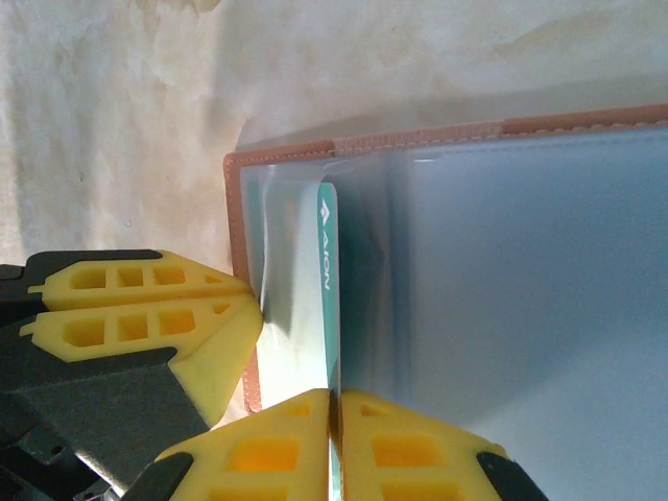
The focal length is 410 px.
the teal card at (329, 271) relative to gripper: left: 0.2 cm, then up: 2.7 cm, then forward: 1.6 cm
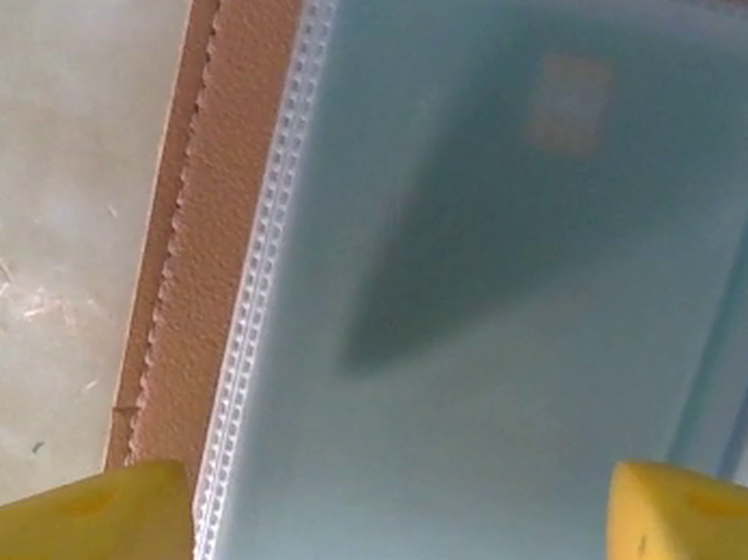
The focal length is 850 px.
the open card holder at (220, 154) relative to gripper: left: 2.1 cm, then up: 3.2 cm, then forward: 2.4 cm
